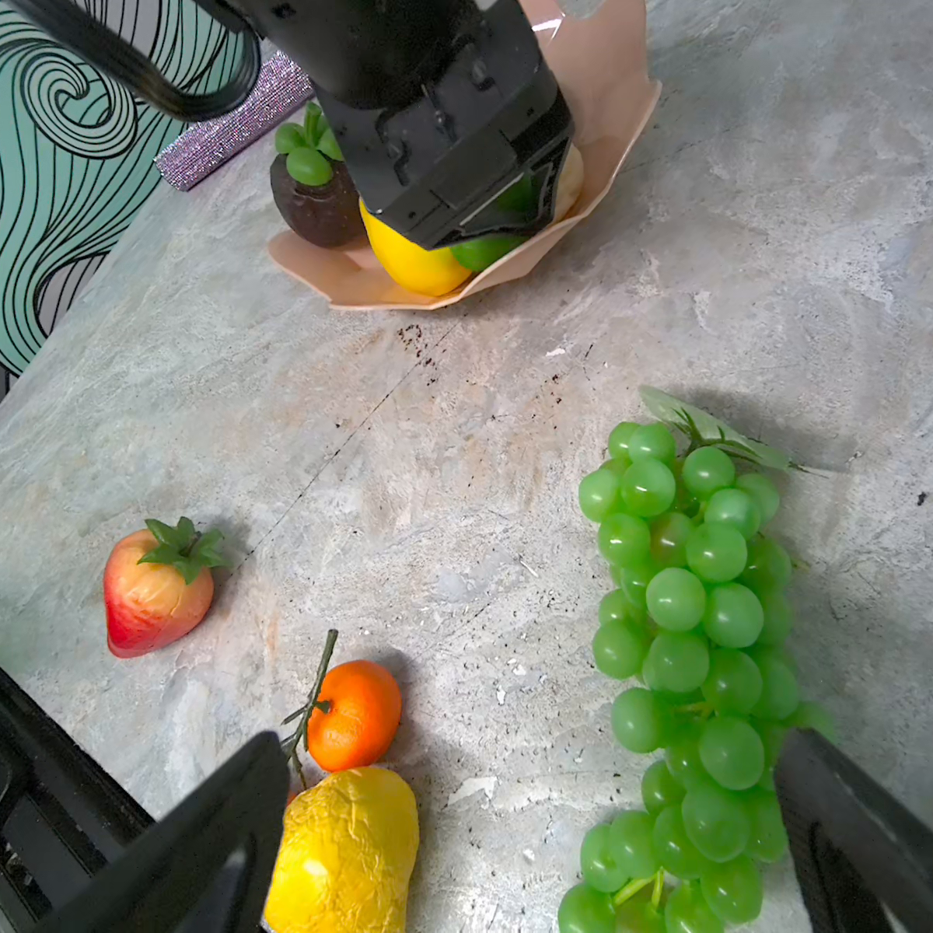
With the gripper camera fixed, should the grapes seen at (693,630) be shifted right or left to centre it horizontally? Answer in JSON.
Answer:
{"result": "left"}
The pear seen at (344,856) is the destination. Which way should the grapes seen at (693,630) be pushed: left or right? Answer in JSON.
Answer:
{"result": "left"}
For reaching the grapes seen at (693,630), does the pear seen at (344,856) go up or down in the picture? Answer in JSON.
Answer:
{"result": "up"}
